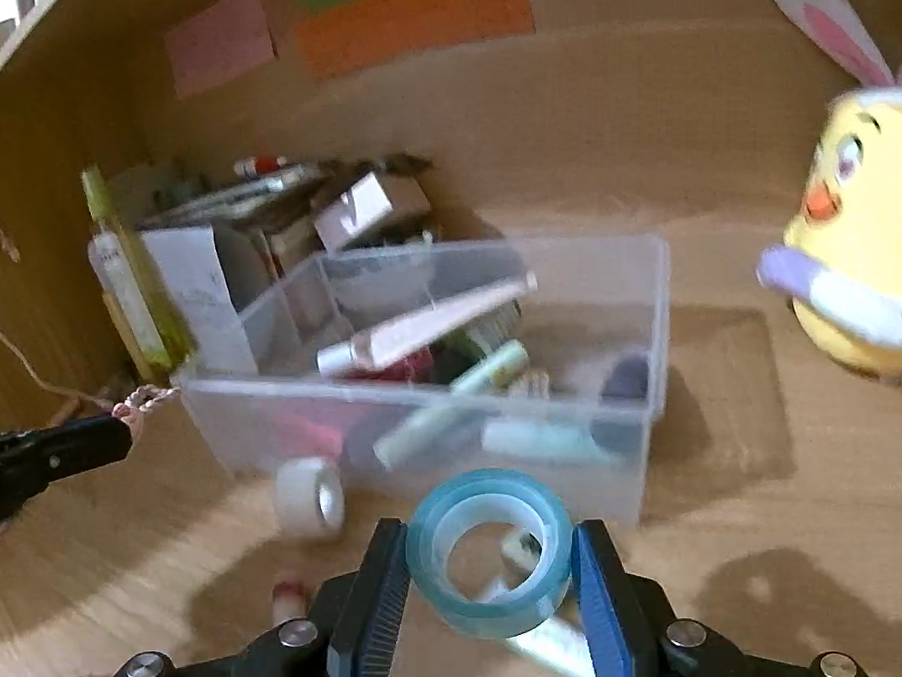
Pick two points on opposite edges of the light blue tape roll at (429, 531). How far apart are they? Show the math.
True size ~ 4.1 cm
Edges: (487, 638), (490, 469)
Apparent size = sqrt((490 - 487)**2 + (638 - 469)**2) = 169 px
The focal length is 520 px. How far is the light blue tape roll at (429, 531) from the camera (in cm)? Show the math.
Distance from the camera = focal length * true size / apparent size = 520 * 4.1 / 169 = 12.6 cm
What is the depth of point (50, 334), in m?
0.391
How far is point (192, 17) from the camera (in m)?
0.353
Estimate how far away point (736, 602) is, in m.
0.184
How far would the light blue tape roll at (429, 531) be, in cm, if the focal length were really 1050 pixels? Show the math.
Distance from the camera = focal length * true size / apparent size = 1050 * 4.1 / 169 = 25.5 cm
